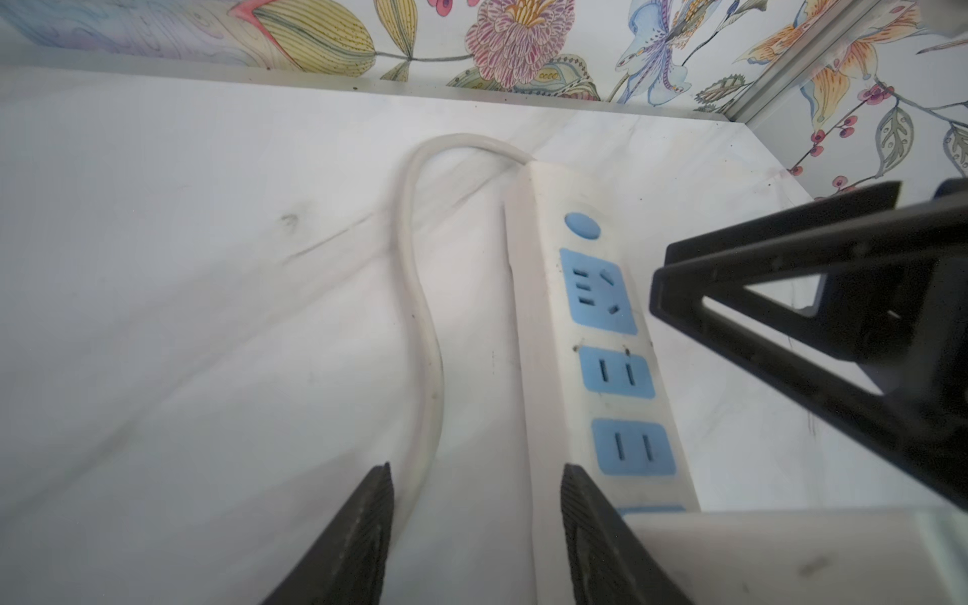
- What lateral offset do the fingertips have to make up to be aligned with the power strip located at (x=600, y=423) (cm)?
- The arm's lateral step to align the jaws with the power strip located at (x=600, y=423) is 3.8 cm right.
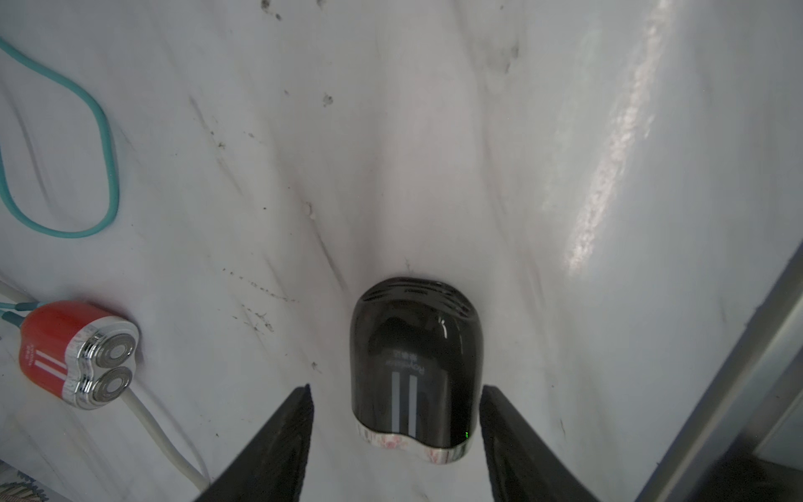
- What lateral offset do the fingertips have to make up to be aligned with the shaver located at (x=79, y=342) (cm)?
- The arm's lateral step to align the jaws with the shaver located at (x=79, y=342) is 19.2 cm left.
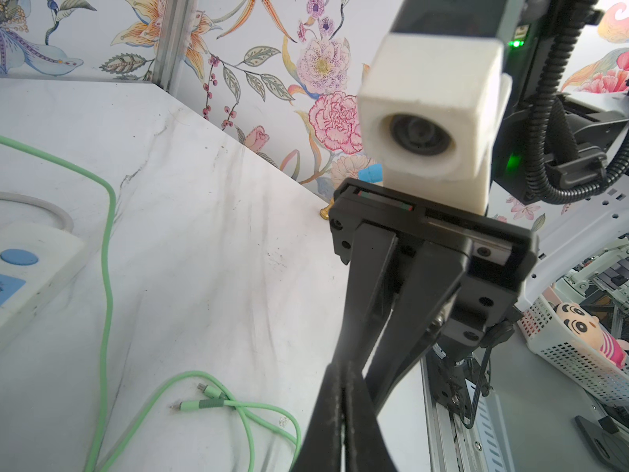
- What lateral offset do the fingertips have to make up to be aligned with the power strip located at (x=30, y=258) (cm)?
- The arm's lateral step to align the jaws with the power strip located at (x=30, y=258) is 24.5 cm left.
